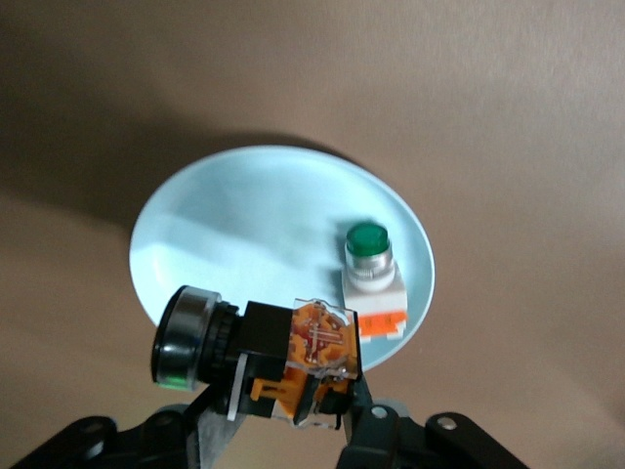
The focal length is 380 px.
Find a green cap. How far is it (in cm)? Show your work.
Pixel: (367, 238)
Endpoints: (347, 239), (388, 239)
Apparent size = 388 - 347 = 41 px
Real size: about 2.3 cm
Distance = focal length * real size / apparent size = 380 * 2.3 / 41 = 21.3 cm
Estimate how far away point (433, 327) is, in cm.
27.5
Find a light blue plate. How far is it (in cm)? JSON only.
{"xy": [250, 224], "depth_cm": 22.7}
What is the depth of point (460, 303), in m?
0.26
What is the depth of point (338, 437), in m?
0.36
